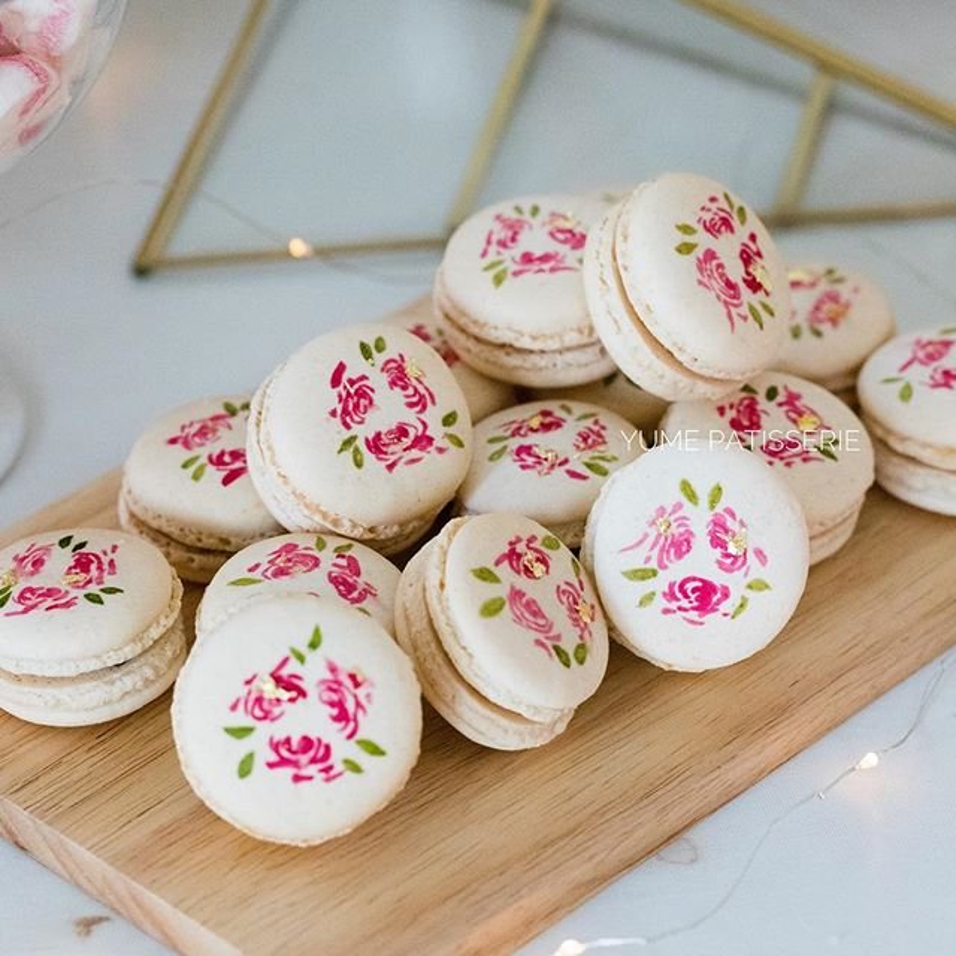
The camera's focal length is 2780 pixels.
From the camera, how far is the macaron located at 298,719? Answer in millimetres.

It's about 499 mm away.

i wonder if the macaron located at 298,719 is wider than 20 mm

Yes

